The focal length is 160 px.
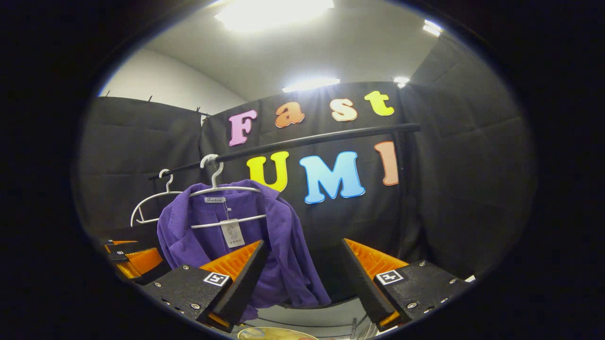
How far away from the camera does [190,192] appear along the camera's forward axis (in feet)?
0.955

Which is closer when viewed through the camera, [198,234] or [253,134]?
[198,234]

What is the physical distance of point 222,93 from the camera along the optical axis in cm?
208.5

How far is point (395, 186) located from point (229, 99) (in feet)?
9.776

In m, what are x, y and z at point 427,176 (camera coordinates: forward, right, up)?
(0.769, 0.834, -0.019)

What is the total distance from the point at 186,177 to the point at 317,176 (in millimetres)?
1094

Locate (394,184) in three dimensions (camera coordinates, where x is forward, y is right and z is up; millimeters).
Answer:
(884, 613, -85)

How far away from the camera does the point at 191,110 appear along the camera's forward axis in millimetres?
1151

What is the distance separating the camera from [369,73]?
7.414 ft

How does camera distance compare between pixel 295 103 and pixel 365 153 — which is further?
pixel 295 103

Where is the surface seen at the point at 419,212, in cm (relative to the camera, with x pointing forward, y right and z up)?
(82.8, 84.0, -31.7)

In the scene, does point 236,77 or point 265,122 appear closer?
point 265,122

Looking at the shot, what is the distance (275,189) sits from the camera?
3.349ft

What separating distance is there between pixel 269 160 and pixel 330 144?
0.455 m

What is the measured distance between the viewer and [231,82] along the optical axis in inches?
83.27

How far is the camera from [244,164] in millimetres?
1122

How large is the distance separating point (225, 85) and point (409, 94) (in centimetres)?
295.7

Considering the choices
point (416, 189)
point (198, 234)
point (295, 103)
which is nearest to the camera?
point (198, 234)

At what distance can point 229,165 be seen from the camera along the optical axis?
1143 mm

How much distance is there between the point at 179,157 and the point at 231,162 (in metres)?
0.512

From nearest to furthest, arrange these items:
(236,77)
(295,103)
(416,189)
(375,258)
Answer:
(375,258)
(416,189)
(295,103)
(236,77)

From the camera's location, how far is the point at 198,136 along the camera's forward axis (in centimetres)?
122.4

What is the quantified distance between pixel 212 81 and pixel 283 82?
1433 millimetres
